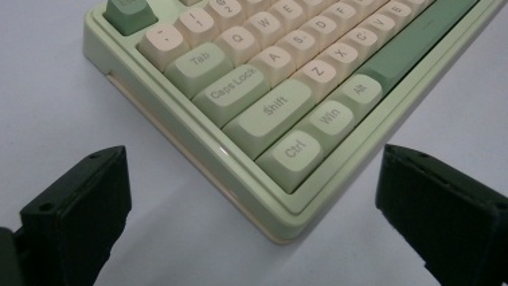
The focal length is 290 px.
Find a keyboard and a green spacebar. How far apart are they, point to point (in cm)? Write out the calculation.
Keyboard: pixel (277, 71), depth ≈ 13.1 cm
Green spacebar: pixel (391, 62), depth ≈ 14.2 cm
Difference in the image plane ≈ 5.9 cm
Depth difference = 14.2 - 13.1 = 1.1 cm
Straight-line distance = sqrt(difference in the image plane^2 + depth difference^2) = sqrt(5.9^2 + 1.1^2) = 6.0 cm
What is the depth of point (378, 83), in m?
0.13
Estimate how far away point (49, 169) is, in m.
0.13
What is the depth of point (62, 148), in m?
0.14
